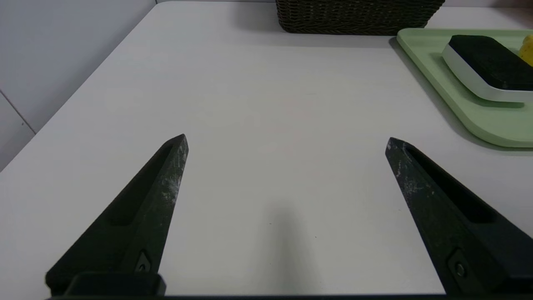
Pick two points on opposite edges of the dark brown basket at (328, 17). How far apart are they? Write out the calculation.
True size ≈ 23.3 cm
Edges: (278, 17), (430, 17)
Apparent size = 430 - 278 = 152 px
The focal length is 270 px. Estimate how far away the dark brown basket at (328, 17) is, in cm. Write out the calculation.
Depth = focal length * true size / apparent size = 270 * 23.3 / 152 = 41.4 cm
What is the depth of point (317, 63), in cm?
36.2
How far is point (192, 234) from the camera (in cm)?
18.6
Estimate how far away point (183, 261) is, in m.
0.172
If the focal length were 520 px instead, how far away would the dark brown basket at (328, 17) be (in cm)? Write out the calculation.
Depth = focal length * true size / apparent size = 520 * 23.3 / 152 = 79.7 cm
